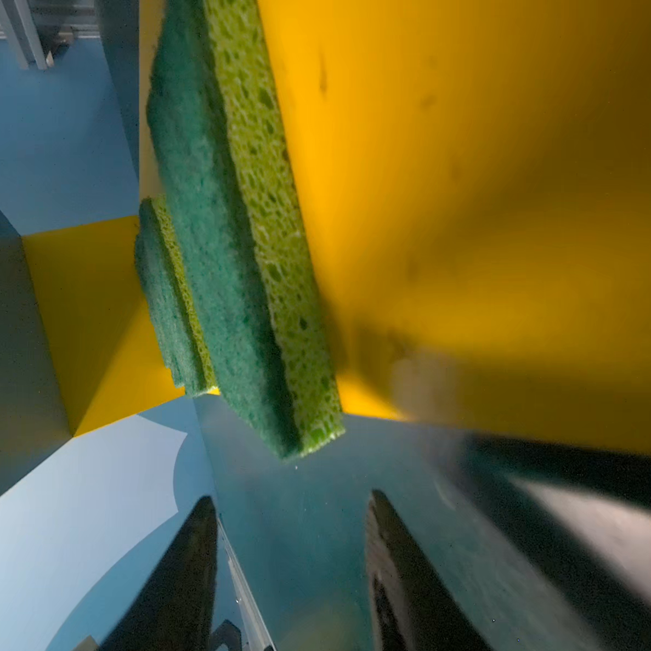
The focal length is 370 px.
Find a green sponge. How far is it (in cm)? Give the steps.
Pixel: (161, 275)
Edges: (141, 204), (195, 394)
Apparent size = sqrt((195 - 141)^2 + (394 - 204)^2) = 198 px
Physical size: about 11.7 cm
Depth = focal length * physical size / apparent size = 370 * 11.7 / 198 = 21.9 cm
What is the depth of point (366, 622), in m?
0.160
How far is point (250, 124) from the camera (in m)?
0.089
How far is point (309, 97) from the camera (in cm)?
8.0
